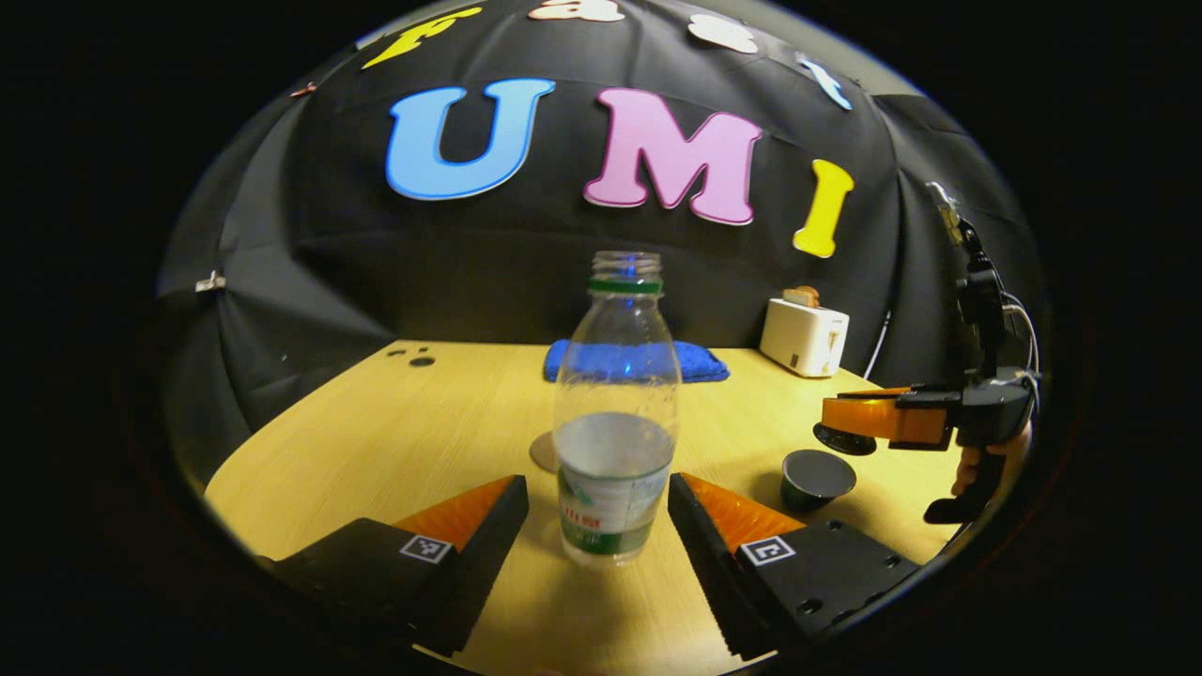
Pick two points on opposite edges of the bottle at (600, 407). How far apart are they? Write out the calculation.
Real size: about 5.4 cm
Edge pixels: (553, 405), (677, 412)
Apparent size = sqrt((677 - 553)^2 + (412 - 405)^2) = 124 px
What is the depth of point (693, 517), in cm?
10.2
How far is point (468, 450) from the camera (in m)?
0.272
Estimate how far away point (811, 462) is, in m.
0.213
